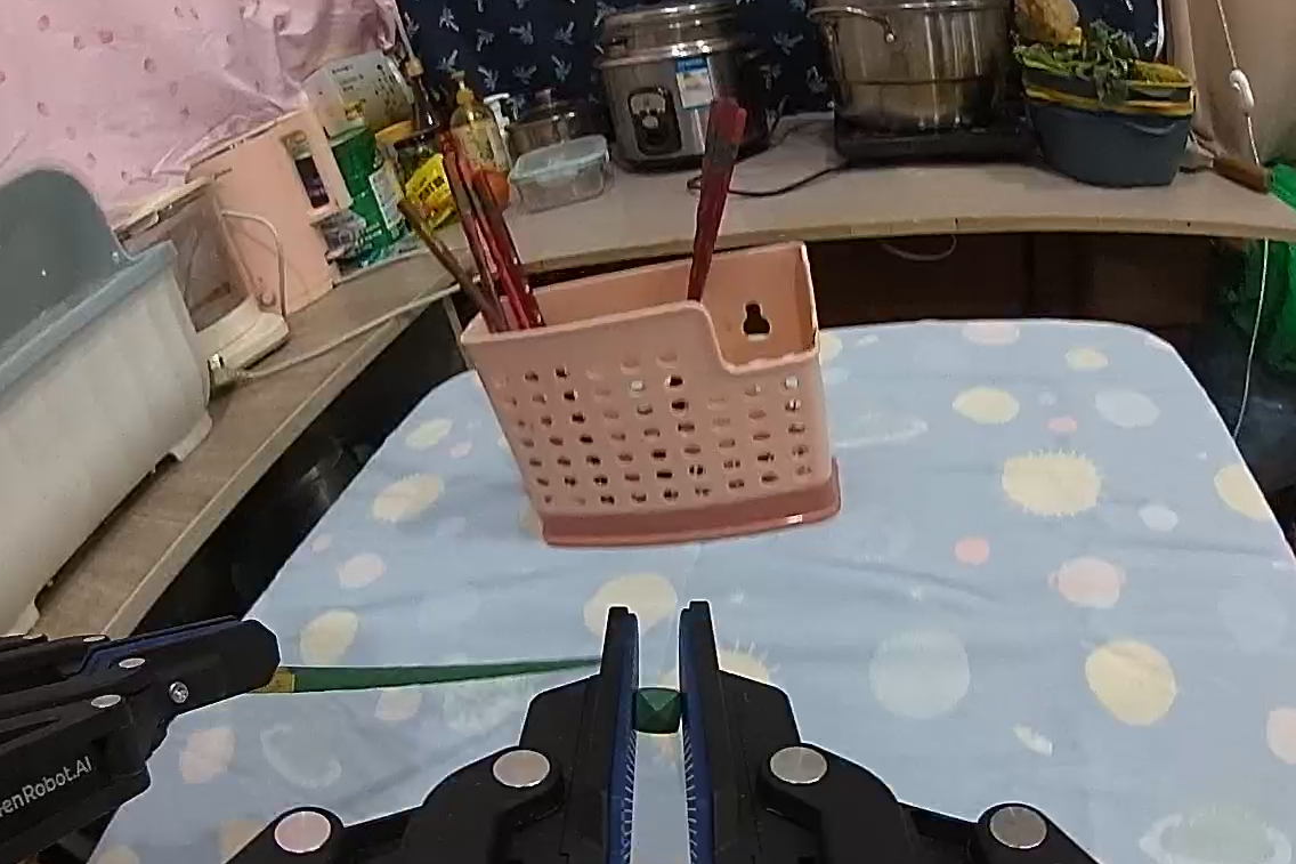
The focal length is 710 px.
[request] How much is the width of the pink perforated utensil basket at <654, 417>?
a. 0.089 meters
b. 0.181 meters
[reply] b
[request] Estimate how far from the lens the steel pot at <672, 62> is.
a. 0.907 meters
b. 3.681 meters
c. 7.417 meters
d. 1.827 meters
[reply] a
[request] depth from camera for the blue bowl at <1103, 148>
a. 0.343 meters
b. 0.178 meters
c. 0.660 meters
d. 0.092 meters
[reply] c
